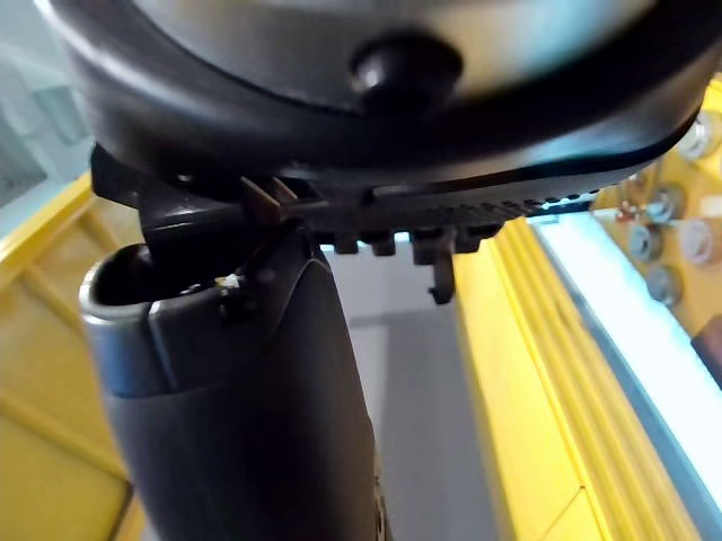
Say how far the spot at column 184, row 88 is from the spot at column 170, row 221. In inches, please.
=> 1
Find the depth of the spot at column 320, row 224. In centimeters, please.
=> 9
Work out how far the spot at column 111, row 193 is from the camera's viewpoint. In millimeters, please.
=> 86
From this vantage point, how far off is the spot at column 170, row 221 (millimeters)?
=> 71
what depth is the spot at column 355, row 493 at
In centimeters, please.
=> 8
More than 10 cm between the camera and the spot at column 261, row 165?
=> No
